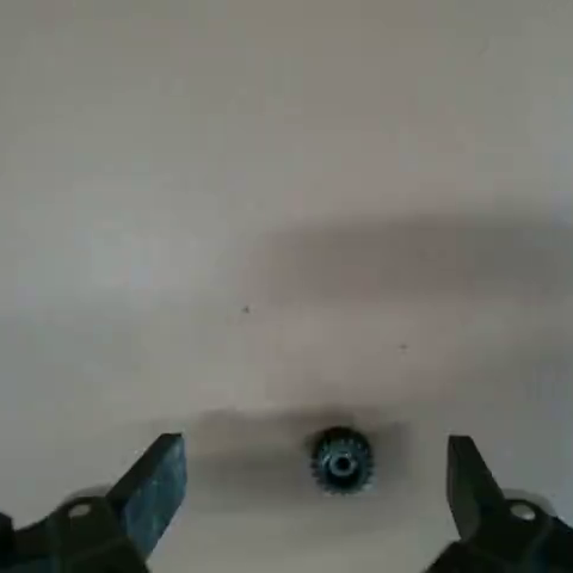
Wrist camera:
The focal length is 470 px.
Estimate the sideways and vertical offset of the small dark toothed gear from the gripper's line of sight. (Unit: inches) 0.3 right, 0.2 down
